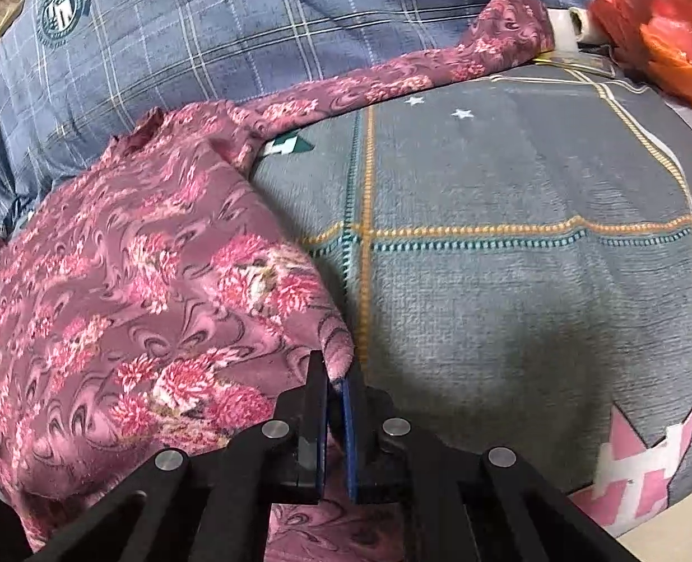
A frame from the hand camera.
Query: Point to a grey blanket, then give the depth in mm.
Result: (547, 290), 147 mm
Query: Find the blue checked quilt. Give the pixel, then the depth in mm.
Result: (265, 0), 336 mm
Query: What's the camera's distance to the spot at pixel (191, 291)? Answer in a sentence.
Result: It's 180 mm away.
